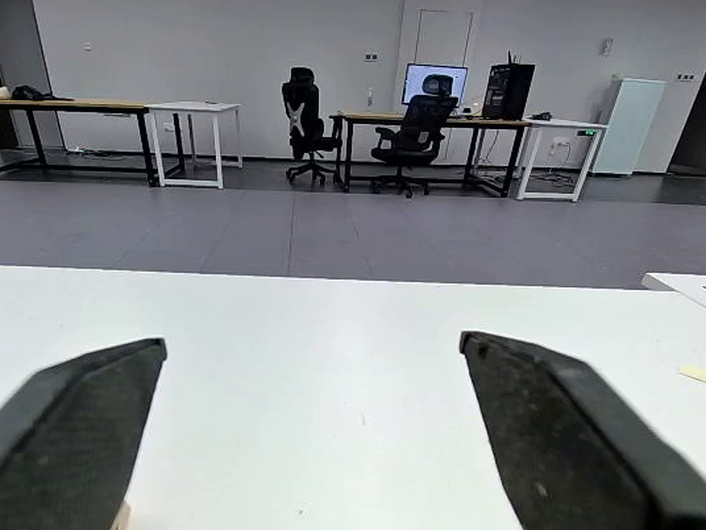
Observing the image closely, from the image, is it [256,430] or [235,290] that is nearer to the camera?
[256,430]

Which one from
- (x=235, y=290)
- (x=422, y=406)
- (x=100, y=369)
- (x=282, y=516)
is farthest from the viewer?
(x=235, y=290)

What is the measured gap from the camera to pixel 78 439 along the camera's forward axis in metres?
0.06

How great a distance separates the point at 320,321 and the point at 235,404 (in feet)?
0.37

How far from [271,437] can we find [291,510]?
46 millimetres

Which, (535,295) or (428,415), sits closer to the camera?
(428,415)

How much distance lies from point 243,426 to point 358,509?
0.272ft

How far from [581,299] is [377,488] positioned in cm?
31.9

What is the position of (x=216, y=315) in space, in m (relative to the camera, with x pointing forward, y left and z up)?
(0.332, 0.116, -0.043)

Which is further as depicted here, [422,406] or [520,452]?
[422,406]

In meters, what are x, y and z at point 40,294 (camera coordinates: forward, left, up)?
(0.345, 0.283, -0.026)

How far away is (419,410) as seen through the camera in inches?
9.85

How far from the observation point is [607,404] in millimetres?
62

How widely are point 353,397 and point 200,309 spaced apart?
163mm

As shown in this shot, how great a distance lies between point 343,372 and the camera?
10.93 inches

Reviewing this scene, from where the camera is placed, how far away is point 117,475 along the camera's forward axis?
0.07 meters

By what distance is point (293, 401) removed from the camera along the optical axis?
0.819 feet

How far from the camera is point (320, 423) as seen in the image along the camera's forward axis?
234 mm

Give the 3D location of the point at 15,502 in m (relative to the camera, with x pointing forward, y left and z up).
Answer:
(0.047, 0.045, -0.031)

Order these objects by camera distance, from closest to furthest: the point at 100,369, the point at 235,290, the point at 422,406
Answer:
the point at 100,369
the point at 422,406
the point at 235,290

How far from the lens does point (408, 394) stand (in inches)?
10.34

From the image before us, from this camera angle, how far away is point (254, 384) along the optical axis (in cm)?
26.1

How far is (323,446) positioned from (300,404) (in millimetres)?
36
